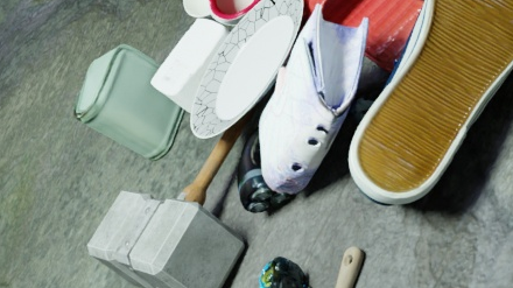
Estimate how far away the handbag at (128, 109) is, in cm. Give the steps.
Edge pixels: (85, 72), (180, 125)
Actual size ≈ 13.5 cm
Apparent size = √((180 - 85)² + (125 - 72)²) = 109 px
Focal length ≈ 1070 px
Distance = focal length · actual size / apparent size = 1070 · 13.5 / 109 = 132.5 cm
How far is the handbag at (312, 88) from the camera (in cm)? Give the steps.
Edge pixels: (362, 18), (275, 192)
Actual size ≈ 18.4 cm
Apparent size = √((362 - 275)² + (192 - 18)²) = 195 px
Distance = focal length · actual size / apparent size = 1070 · 18.4 / 195 = 101.0 cm
